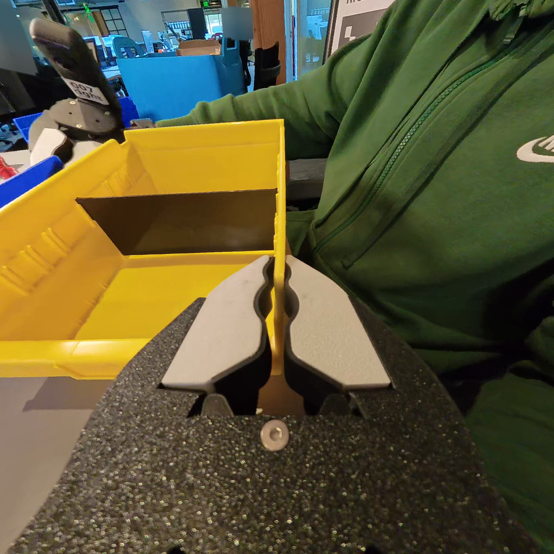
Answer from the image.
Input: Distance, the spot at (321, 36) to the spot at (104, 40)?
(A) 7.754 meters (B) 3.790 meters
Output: (B)
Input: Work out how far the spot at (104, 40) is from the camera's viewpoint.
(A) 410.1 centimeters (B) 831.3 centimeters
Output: (A)
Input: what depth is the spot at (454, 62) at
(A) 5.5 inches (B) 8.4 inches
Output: (B)
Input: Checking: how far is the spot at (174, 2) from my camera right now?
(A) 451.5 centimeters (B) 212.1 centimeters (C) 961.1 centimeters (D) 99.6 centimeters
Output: (A)
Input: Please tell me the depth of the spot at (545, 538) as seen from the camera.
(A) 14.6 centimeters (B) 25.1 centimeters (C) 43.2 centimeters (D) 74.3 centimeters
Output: (A)
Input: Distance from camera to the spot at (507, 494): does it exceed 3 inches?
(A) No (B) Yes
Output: (B)
